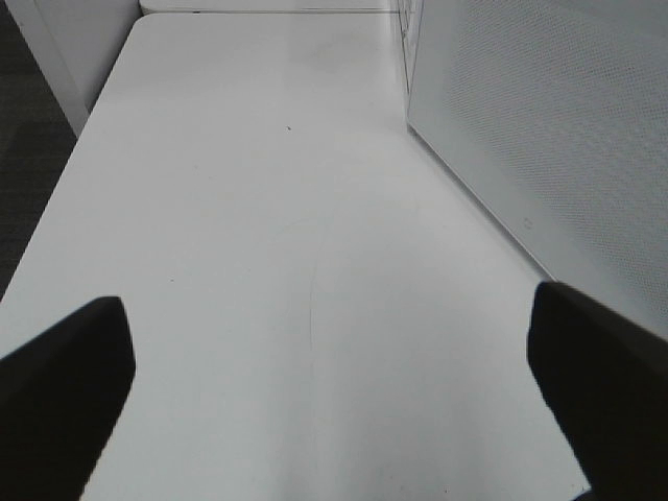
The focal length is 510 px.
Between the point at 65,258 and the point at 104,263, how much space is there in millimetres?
36

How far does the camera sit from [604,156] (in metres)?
0.322

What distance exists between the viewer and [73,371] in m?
0.097

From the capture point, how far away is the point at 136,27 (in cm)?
68.8

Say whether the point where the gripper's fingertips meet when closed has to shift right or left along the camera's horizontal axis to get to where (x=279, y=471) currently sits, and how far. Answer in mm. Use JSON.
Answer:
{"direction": "left", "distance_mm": 33}

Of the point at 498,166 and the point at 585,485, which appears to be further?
the point at 498,166

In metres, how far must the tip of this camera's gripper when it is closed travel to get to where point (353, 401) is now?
0.252

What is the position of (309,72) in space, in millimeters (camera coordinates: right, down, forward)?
(-27, -185, 615)

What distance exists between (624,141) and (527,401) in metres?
0.181

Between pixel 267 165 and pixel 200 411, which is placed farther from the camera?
pixel 267 165

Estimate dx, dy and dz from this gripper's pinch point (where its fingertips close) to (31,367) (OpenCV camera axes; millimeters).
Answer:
(-50, -8, -34)

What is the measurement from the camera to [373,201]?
47.8 centimetres

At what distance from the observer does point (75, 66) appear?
0.553 meters

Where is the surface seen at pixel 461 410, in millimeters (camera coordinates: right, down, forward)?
(88, 124, 352)

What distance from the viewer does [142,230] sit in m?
0.460

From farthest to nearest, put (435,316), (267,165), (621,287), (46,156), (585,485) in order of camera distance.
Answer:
(46,156) > (267,165) > (435,316) > (621,287) > (585,485)

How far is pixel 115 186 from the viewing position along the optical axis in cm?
49.6

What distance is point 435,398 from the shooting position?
1.172 feet

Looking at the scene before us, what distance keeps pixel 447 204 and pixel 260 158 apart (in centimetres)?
19.0

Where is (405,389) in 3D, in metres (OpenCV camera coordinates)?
(0.051, 0.113, 0.361)

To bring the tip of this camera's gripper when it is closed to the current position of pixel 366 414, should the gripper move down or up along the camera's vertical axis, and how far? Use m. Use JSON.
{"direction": "down", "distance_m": 0.095}

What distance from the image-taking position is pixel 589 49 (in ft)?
1.006

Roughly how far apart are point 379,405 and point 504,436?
83 millimetres

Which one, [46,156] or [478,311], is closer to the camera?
[478,311]

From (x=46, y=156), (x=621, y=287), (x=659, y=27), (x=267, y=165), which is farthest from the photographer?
(x=46, y=156)

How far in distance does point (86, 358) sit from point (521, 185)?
1.209 ft

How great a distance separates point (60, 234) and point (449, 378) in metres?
0.351
